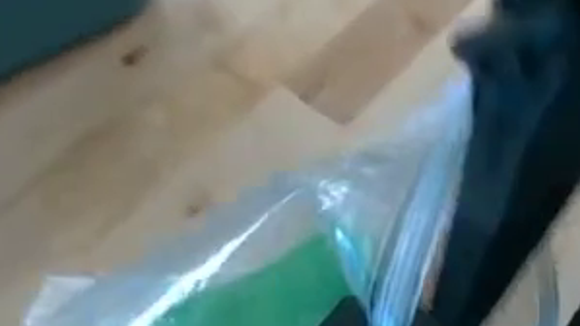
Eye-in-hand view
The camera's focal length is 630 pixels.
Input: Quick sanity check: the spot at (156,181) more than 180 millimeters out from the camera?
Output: Yes
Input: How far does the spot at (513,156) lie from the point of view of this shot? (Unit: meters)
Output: 0.128 meters
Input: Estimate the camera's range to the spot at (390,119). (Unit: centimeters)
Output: 34.7 centimeters
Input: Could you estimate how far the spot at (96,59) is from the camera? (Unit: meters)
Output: 0.349 meters
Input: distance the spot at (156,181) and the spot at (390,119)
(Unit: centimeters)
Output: 13.1 centimeters
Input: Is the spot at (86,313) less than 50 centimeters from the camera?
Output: Yes
